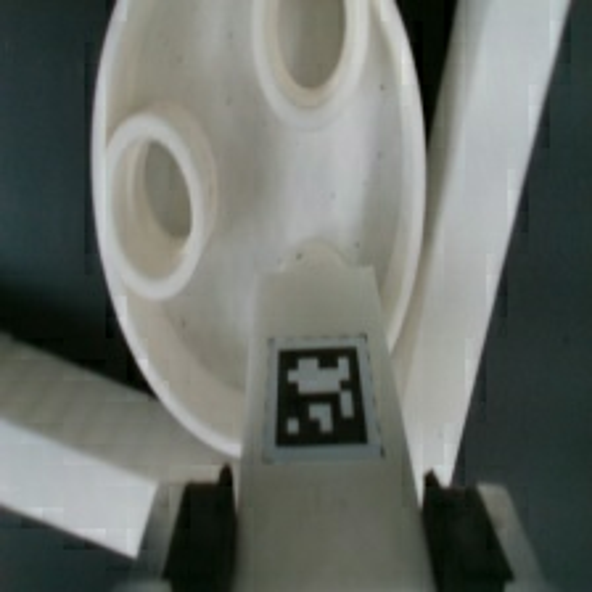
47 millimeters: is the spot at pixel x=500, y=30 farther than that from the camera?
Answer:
yes
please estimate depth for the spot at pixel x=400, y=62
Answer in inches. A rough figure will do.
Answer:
4 inches or so.
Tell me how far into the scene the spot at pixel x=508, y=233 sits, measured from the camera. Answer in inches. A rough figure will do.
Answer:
I'd say 5 inches.
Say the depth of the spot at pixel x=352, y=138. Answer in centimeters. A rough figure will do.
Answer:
About 14 centimeters.
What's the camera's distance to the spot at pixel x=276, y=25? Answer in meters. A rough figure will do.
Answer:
Approximately 0.13 meters.
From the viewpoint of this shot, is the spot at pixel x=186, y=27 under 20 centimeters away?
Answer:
yes
